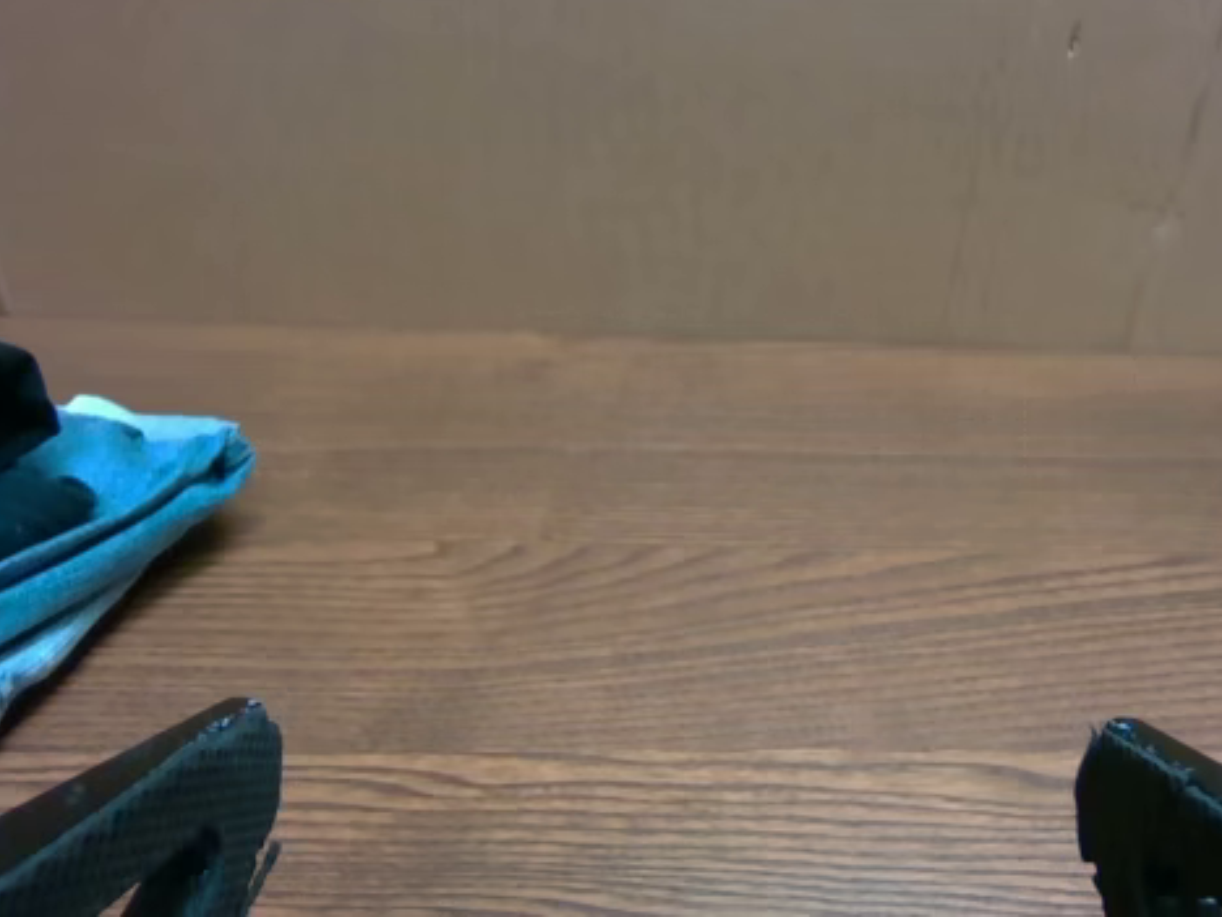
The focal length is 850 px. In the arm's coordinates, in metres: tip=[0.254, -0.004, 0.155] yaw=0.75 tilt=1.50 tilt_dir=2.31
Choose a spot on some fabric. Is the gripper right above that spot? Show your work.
Fabric: pixel (24, 508)
Where the gripper would land: below the picture
Error right in the picture ≈ -0.221 m
Error up in the picture ≈ 0.173 m
Picture right, in the arm's axes = (cos(yaw), sin(yaw)) = (cos(0.75), sin(0.75)) = (0.732, 0.682)
Picture up, in the arm's axes = (-sin(yaw), cos(yaw)) = (-0.682, 0.732)
Move = error right × picture right + error up × picture up = -0.221 × (0.732, 0.682) + 0.173 × (-0.682, 0.732) = (-0.280, -0.024) m
Goal = tip + move = (0.254, -0.004) + (-0.280, -0.024) = (-0.026, -0.028) m
Length of the move = √((-0.280)² + (-0.024)²) = 0.281 m
Lined up (within 0.02 m)? 0.281 ≥ 0.02, so no
